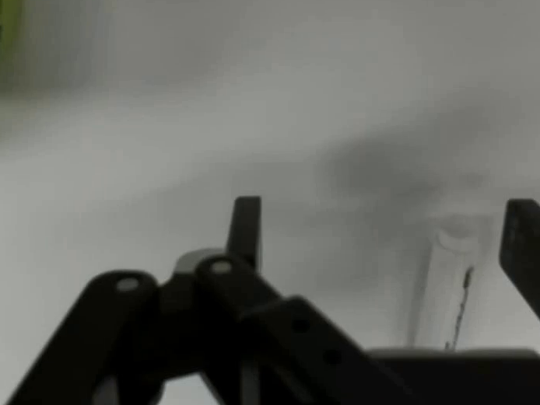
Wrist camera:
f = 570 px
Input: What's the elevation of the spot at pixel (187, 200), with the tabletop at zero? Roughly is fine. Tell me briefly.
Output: Its height is 0 mm.
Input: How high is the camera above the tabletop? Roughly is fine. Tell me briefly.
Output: The camera is at 164 mm.
